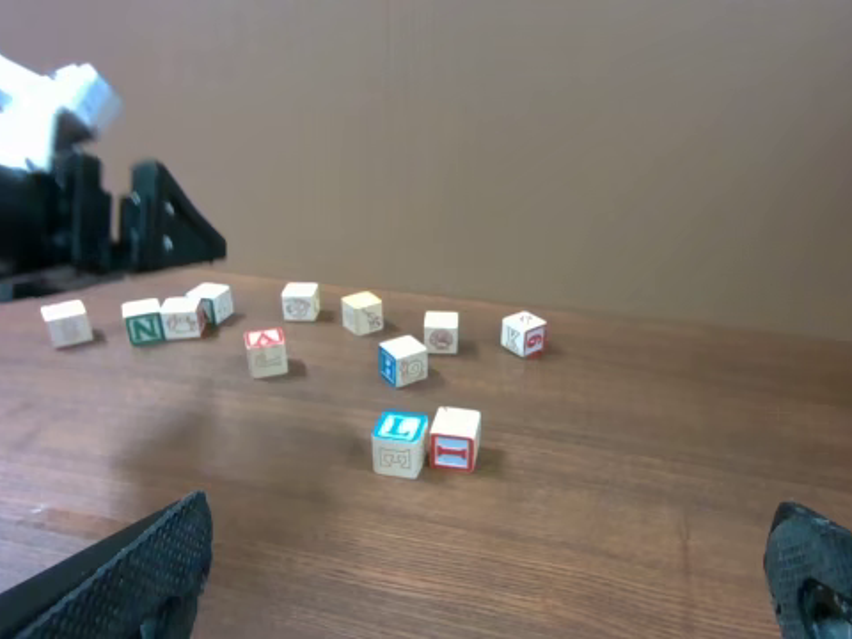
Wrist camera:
If every pixel's x is replaced by image width minus x, does the blue-lettered cube at x=402, y=355 then sit to the right or left of the green-faced cube at x=137, y=311? -> left
If the green-faced cube at x=137, y=311 and the red-faced cube at x=265, y=339 swapped places, would the green-faced cube at x=137, y=311 end up farther right in the picture? -> yes
